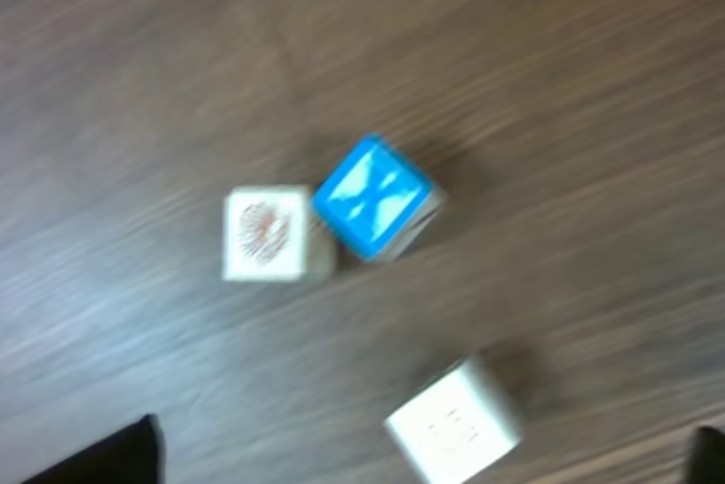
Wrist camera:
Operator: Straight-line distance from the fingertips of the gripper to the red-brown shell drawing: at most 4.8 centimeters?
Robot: No.
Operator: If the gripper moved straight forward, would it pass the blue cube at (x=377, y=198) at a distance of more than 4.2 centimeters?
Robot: No.
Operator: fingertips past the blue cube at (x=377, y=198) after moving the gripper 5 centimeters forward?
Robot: No.
